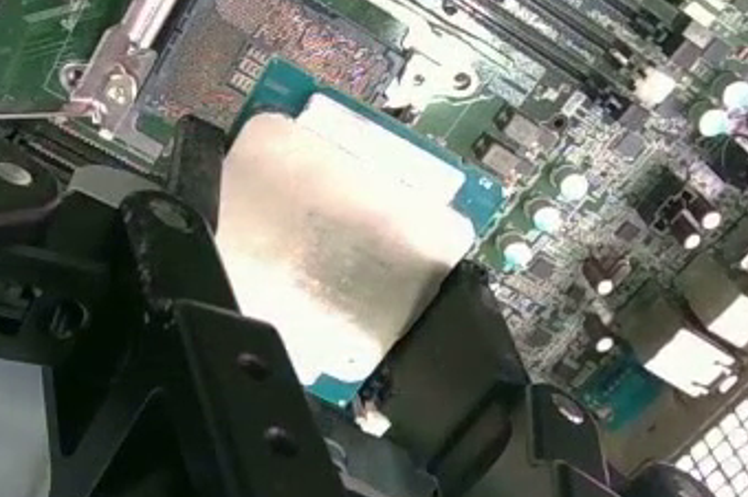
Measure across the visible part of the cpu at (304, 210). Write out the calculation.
True size: about 4.3 cm
Edges: (228, 153), (427, 302)
Apparent size = sqrt((427 - 228)^2 + (302 - 153)^2) = 249 px
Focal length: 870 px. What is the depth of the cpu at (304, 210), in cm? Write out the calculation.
Depth = focal length * true size / apparent size = 870 * 4.3 / 249 = 15.0 cm
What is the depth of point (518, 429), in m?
0.115
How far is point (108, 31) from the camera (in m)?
0.238
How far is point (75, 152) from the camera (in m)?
0.260
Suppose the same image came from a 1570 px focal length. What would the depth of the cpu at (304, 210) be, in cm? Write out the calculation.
Depth = focal length * true size / apparent size = 1570 * 4.3 / 249 = 27.1 cm
